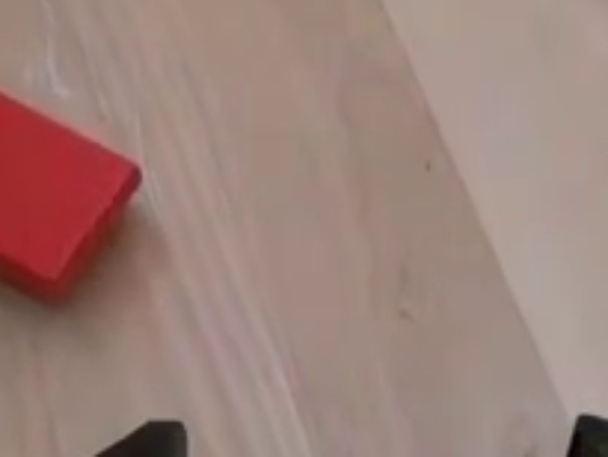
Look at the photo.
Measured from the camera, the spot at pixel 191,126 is 0.21 metres away.
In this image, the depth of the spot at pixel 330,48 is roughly 0.22 metres.
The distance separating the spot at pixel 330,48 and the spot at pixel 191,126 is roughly 0.04 metres.
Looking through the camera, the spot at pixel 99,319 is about 0.19 metres away.
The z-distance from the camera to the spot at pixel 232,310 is 0.19 metres.
